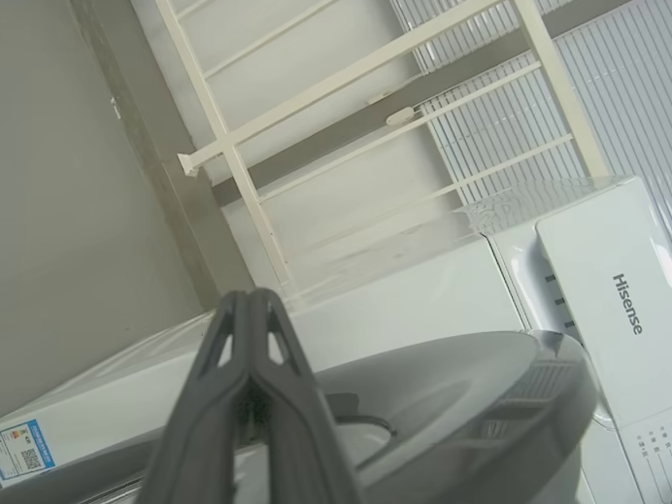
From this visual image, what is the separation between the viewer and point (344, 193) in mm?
1118

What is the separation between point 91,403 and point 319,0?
0.910 m

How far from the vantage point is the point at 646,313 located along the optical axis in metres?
0.394

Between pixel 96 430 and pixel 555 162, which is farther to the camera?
pixel 555 162

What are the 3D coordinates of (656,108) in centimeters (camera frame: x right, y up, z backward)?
(57.0, 25.8, -94.2)

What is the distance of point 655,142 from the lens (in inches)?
37.45

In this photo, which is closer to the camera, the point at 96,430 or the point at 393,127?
the point at 96,430

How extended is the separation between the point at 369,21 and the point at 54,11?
72.0 cm

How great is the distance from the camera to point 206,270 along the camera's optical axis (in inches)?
43.30

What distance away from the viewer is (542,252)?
37.6cm

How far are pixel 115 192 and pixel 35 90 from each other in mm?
257

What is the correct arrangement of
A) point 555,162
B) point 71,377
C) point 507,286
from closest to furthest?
1. point 507,286
2. point 71,377
3. point 555,162

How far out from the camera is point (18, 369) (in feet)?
2.084

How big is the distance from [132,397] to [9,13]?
34.05 inches

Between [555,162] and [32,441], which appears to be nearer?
[32,441]

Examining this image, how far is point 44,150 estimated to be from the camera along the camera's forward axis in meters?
0.822

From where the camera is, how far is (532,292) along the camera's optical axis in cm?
38.1

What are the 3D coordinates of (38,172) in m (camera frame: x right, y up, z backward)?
(-0.542, 0.148, -0.789)

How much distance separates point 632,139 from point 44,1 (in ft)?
4.100

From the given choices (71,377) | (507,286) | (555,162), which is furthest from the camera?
(555,162)

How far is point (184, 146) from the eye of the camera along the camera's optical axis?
3.893 ft

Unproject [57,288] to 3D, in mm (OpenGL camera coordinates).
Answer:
(-483, -65, -756)
